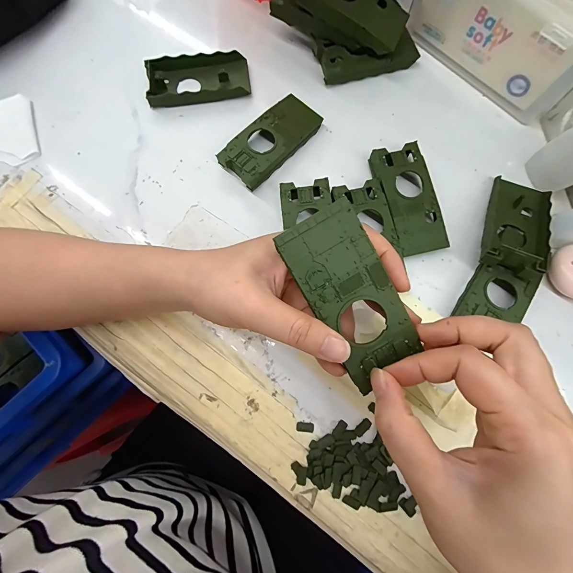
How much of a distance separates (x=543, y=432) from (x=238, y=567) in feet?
1.121

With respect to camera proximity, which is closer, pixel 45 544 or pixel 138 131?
pixel 45 544

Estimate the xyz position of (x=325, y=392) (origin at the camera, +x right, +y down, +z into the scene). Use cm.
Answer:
(3.3, 9.0, 25.4)

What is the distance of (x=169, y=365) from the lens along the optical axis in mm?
251

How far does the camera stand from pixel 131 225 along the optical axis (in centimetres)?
28.6

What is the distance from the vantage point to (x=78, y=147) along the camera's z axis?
304mm

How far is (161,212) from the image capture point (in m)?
0.288

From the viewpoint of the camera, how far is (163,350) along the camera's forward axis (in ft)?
0.830

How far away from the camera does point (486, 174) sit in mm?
299

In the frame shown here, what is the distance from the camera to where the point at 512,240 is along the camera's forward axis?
0.270m

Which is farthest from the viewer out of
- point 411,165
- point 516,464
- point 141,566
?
point 411,165

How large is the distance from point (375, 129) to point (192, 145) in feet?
0.618

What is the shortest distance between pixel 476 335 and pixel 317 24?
32.7 centimetres

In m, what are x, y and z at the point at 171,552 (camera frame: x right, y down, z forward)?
(-0.088, 0.202, 0.227)

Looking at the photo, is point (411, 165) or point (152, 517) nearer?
point (152, 517)

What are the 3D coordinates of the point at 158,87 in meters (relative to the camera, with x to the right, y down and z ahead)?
(-0.132, -0.204, 0.307)

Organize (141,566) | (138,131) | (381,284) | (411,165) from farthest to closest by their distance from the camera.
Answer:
(138,131), (411,165), (141,566), (381,284)

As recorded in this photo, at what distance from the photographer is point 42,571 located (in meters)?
0.160

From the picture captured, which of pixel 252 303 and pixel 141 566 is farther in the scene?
pixel 141 566

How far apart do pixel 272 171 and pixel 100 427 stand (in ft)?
2.001

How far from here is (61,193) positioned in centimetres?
29.4

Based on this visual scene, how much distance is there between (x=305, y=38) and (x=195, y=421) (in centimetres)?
40.6

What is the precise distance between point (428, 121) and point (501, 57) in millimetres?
79
